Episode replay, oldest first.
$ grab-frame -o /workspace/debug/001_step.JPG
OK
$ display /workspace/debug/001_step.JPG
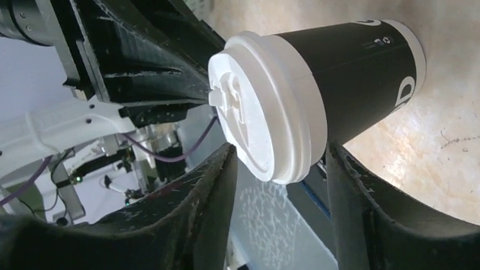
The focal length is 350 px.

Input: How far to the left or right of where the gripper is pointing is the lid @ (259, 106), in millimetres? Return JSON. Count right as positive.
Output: {"right_mm": -11}
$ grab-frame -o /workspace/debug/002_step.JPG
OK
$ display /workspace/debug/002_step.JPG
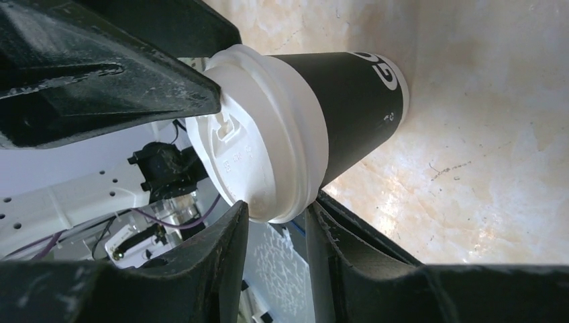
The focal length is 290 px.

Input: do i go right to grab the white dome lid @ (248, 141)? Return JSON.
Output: {"answer": false}
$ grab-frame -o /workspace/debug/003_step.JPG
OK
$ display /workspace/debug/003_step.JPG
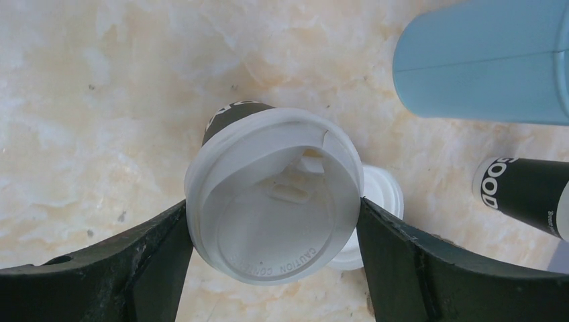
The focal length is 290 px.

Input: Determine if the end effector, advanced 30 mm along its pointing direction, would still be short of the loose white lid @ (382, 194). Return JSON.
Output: {"answer": true}
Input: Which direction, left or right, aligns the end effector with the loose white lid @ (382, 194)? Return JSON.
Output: {"answer": "right"}
